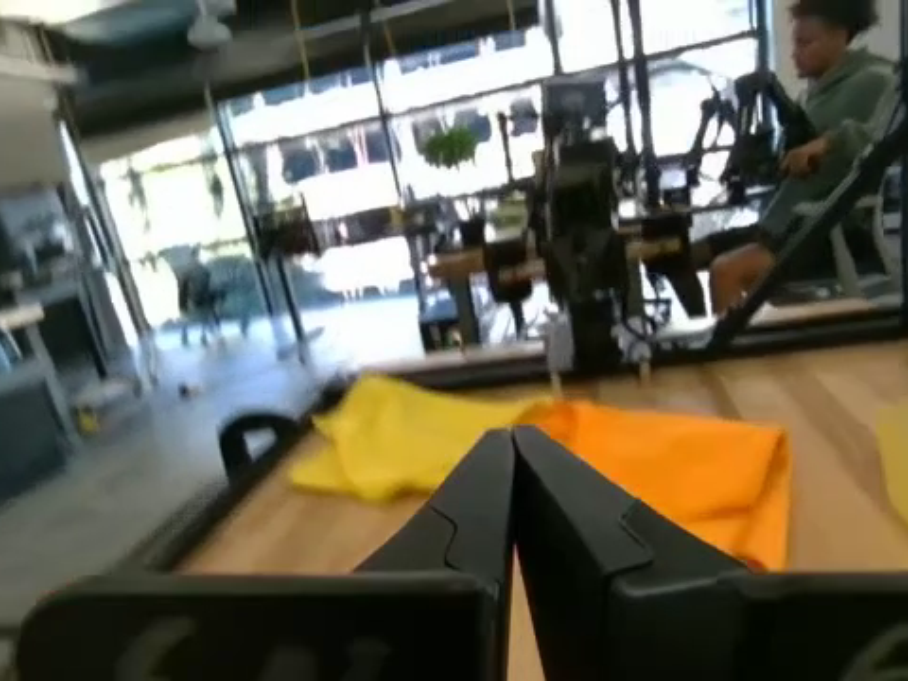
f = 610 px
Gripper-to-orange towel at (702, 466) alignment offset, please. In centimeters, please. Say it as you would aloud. Right by eighteen centimetres, down by eighteen centimetres
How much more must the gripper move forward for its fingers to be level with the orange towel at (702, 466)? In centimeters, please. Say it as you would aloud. Thirty centimetres
